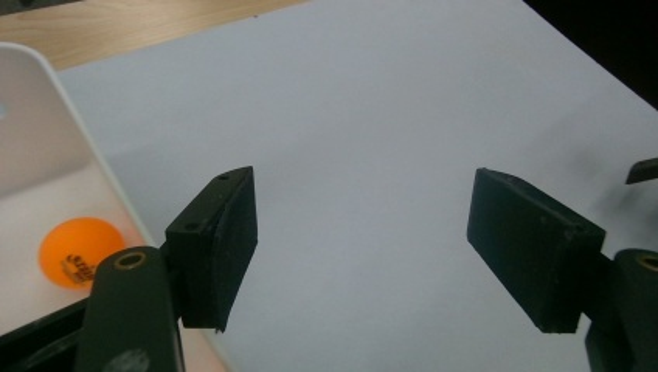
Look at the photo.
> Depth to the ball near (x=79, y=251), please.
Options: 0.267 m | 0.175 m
0.175 m
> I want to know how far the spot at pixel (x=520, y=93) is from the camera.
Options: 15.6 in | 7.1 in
15.6 in
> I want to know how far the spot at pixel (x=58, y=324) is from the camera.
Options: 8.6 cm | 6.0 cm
6.0 cm
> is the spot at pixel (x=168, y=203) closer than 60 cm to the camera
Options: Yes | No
Yes
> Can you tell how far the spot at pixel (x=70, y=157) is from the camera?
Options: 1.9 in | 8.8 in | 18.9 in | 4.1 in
8.8 in
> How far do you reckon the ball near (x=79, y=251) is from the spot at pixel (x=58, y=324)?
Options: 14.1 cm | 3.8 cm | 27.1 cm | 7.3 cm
14.1 cm
